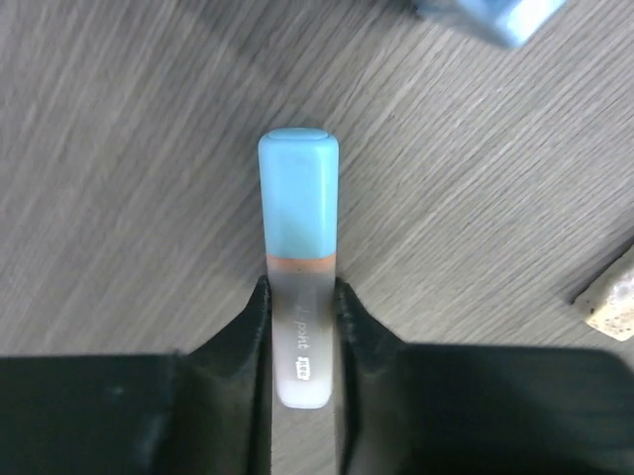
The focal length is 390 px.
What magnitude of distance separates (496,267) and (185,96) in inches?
4.90

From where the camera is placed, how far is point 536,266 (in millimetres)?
145

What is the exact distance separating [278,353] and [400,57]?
10.9cm

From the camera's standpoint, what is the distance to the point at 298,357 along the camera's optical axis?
0.144 m

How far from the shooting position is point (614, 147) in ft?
0.406

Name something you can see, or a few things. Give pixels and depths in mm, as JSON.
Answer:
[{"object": "blue-capped pen", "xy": [298, 238], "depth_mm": 121}]

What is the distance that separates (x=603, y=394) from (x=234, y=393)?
0.157 feet

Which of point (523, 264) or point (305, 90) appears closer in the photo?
point (305, 90)

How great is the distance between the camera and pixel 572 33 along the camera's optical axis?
0.109 m

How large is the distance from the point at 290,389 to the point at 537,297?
0.338ft

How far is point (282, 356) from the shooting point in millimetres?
145

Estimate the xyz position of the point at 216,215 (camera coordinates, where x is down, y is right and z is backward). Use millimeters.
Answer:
(-9, -37, -140)

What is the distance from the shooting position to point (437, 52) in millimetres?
113

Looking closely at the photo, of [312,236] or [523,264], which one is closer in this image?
[312,236]

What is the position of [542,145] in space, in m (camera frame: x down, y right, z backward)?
(-0.030, 0.072, -0.124)

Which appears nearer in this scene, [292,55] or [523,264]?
[292,55]

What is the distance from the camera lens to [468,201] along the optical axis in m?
0.134

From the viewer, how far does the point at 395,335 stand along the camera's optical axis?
94 millimetres
